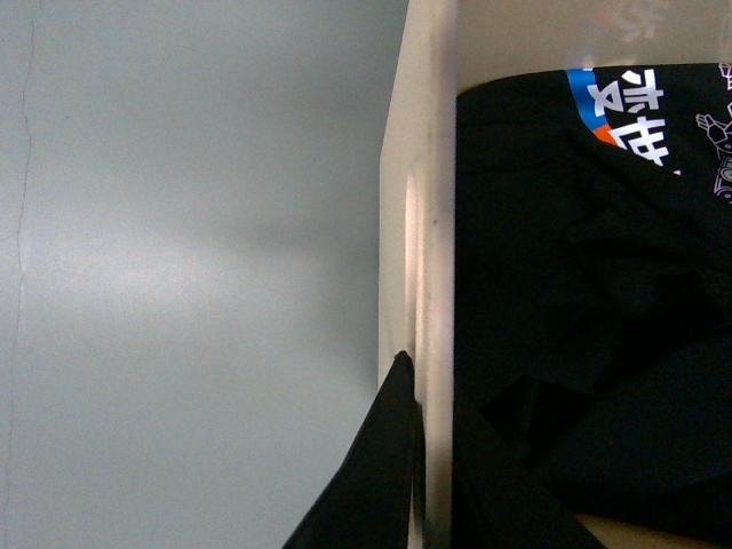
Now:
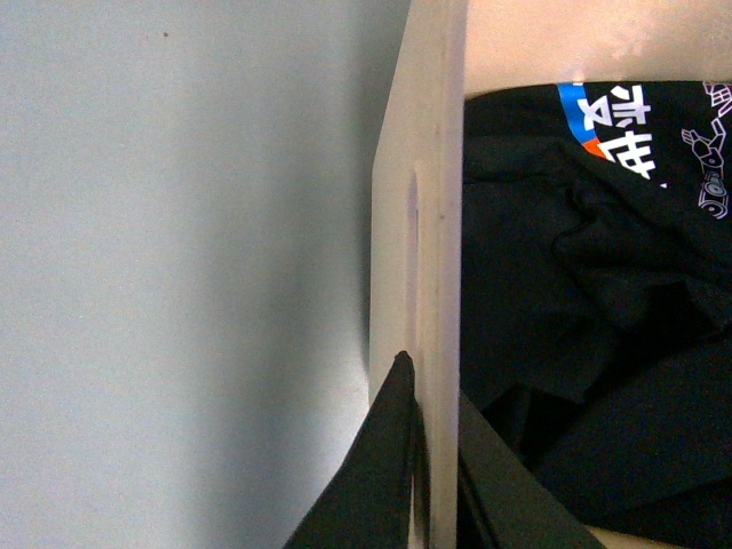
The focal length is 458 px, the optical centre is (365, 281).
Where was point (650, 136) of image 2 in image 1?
[663, 122]
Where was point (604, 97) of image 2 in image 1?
[615, 82]
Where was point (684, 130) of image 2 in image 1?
[699, 115]
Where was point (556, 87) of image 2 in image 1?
[565, 73]
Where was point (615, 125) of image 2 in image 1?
[627, 110]
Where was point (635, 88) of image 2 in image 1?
[647, 72]
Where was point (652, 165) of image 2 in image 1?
[665, 151]
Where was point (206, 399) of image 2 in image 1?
[198, 394]
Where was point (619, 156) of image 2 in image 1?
[631, 142]
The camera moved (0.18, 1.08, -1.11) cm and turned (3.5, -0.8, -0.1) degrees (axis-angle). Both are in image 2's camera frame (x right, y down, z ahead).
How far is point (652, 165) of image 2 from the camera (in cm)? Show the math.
Same point in image 1: (665, 151)
Lens distortion: small
Corrected for the turn = (665, 151) rotated by (-3.5, 0.8, 0.1) degrees = (670, 180)
Parallax in x = 670 - 652 = 18 px
Pixels from centre = 670 - 365 = 305 px
Depth = (focal length · move right - pixels from centre · move ahead) / parallax = (458 · 0.18 - 305 · (-1.11)) / 18 = (82.44 - (-338.55)) / 18 = 420.99 / 18 = 23.4 cm
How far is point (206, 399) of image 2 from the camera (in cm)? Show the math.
Same point in image 1: (198, 394)
Lens distortion: small
Corrected for the turn = (198, 394) rotated by (-3.5, 0.8, 0.1) degrees = (202, 423)
Parallax in y = 423 - 399 = 24 px
Pixels from centre = 423 - 281 = 142 px
Depth = (focal length · move down - pixels from centre · move ahead) / parallax = (458 · 1.08 - 142 · (-1.11)) / 24 = (494.64 - (-157.62)) / 24 = 652.26 / 24 = 27.2 cm
